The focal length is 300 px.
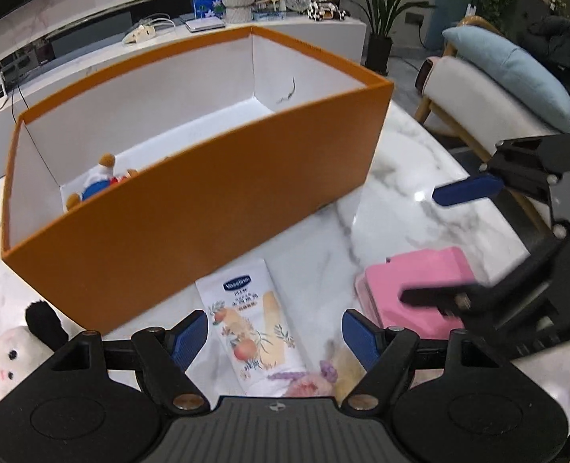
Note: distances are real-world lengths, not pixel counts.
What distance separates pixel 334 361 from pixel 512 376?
16.1 centimetres

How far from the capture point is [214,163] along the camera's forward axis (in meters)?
0.164

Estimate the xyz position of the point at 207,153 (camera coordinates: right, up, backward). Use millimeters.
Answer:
(-42, 43, -156)

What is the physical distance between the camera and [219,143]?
0.510 feet

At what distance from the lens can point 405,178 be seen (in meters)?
0.318

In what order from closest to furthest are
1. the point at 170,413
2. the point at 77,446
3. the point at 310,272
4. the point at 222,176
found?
the point at 77,446, the point at 170,413, the point at 222,176, the point at 310,272

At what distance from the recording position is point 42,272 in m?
0.127

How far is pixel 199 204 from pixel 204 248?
0.049 metres

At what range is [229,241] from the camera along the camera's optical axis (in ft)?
0.765

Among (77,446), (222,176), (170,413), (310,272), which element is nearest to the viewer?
(77,446)

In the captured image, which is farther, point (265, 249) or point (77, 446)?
point (265, 249)

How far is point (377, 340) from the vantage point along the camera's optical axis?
9.9 cm

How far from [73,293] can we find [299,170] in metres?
0.183

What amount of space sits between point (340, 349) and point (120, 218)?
176 millimetres

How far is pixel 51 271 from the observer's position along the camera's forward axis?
0.432 ft

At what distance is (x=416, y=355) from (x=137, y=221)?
153 millimetres

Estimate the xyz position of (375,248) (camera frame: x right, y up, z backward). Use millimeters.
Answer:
(83, -15, -264)

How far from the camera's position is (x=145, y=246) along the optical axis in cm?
17.5

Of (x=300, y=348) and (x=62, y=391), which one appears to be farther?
(x=300, y=348)

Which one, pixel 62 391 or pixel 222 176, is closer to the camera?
pixel 62 391

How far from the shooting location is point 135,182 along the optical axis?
137 millimetres

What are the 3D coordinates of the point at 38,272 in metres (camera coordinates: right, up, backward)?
(-0.138, -0.020, -0.124)

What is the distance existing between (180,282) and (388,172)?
25.0 cm
